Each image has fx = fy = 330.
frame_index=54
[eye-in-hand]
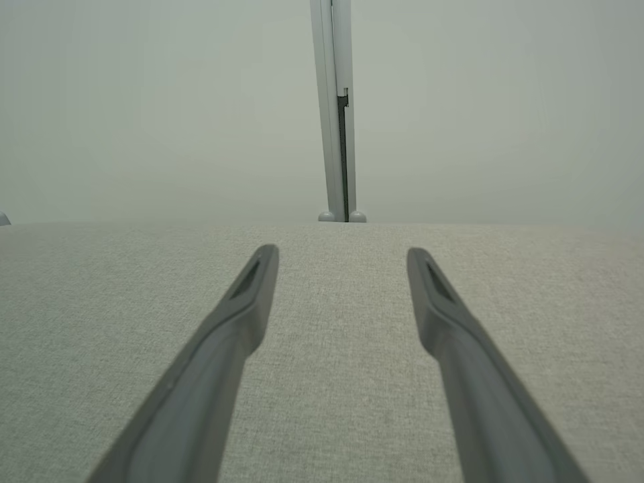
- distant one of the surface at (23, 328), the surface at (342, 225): surface at (342, 225)
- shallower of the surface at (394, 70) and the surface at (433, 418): surface at (433, 418)
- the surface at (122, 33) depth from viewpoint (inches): 25.3
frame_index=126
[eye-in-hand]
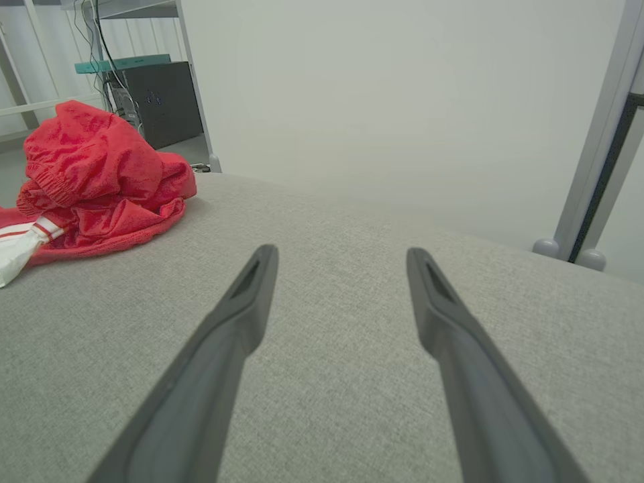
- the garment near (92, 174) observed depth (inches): 12.9
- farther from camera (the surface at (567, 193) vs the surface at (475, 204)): surface at (475, 204)
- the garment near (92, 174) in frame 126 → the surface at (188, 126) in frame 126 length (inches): 82.6
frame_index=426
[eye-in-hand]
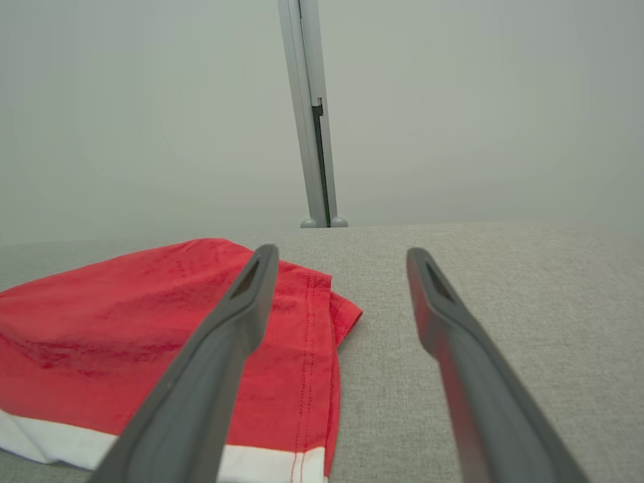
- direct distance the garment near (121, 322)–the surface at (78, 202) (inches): 31.0
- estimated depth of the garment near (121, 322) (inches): 8.9
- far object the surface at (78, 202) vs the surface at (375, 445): surface at (78, 202)
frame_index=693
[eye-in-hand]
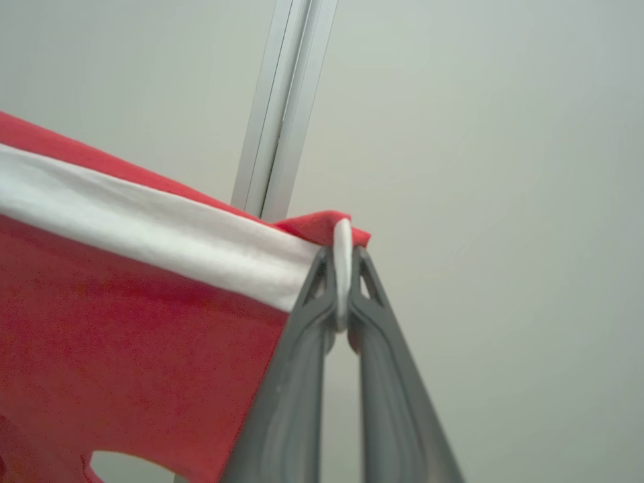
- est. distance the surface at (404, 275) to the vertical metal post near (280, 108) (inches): 9.8
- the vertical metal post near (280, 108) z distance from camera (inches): 15.6
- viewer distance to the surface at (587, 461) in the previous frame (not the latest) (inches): 6.4
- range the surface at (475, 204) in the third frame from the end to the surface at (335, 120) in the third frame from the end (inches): 13.9
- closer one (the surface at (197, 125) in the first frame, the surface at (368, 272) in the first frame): surface at (368, 272) in the first frame
